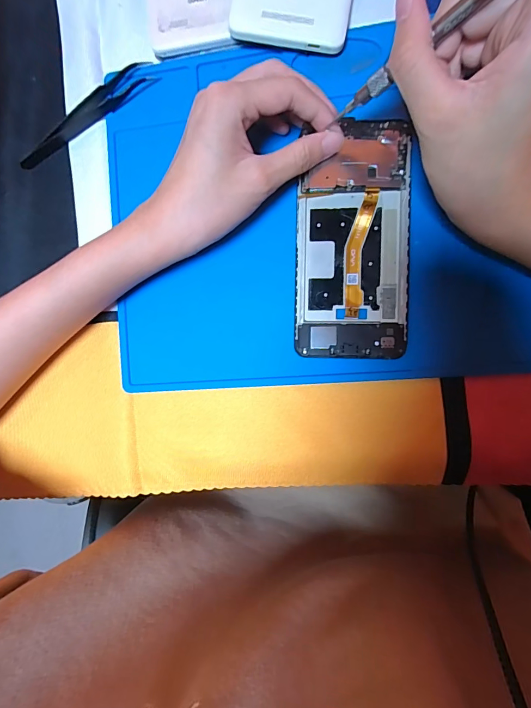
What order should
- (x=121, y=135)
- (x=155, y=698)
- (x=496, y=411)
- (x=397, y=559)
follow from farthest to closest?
(x=397, y=559) > (x=121, y=135) > (x=496, y=411) > (x=155, y=698)

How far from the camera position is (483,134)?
0.539 feet

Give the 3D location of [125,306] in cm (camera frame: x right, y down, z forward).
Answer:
(-10.0, -3.4, 25.8)

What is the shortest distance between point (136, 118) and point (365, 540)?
0.39m

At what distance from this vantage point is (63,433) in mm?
269

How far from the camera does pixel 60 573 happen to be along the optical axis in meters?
0.21

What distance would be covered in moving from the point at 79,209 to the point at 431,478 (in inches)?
12.41

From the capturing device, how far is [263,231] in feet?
0.80

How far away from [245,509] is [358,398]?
182 mm

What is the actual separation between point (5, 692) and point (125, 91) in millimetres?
356

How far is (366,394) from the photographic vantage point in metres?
0.24

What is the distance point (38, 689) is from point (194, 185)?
0.895 ft

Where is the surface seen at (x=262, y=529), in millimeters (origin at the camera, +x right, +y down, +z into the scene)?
(-3, 164, 333)

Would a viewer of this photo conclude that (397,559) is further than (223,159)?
Yes

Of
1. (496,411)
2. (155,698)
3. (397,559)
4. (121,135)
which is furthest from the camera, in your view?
(397,559)

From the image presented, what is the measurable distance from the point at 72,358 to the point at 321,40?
274 millimetres

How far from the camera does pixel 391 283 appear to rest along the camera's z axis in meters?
0.23

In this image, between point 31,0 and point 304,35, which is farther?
point 31,0

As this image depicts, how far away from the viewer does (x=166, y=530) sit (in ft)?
0.90

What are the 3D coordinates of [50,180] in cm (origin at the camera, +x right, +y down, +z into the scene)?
(-15.8, -12.8, 26.6)

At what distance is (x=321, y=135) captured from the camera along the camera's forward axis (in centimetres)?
21.5

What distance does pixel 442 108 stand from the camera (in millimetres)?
165

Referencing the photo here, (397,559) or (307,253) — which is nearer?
(307,253)
